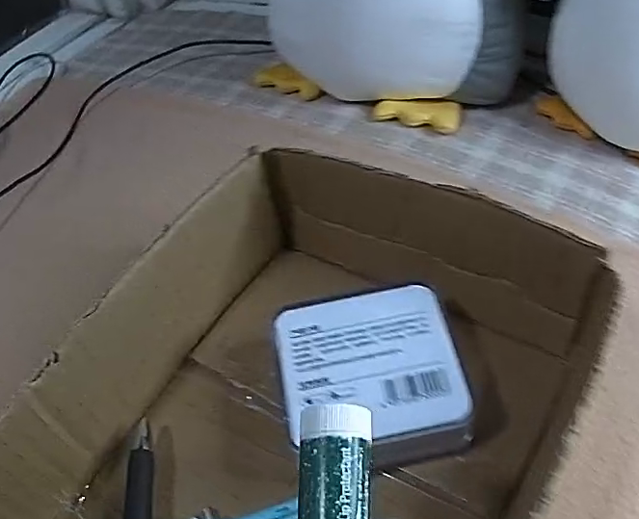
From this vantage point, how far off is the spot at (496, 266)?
roughly 23.7 cm
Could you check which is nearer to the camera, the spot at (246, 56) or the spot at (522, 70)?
the spot at (522, 70)
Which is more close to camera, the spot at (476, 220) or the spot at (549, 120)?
the spot at (476, 220)
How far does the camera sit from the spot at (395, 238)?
roughly 26.2 cm
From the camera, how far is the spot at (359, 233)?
roughly 27.3 cm
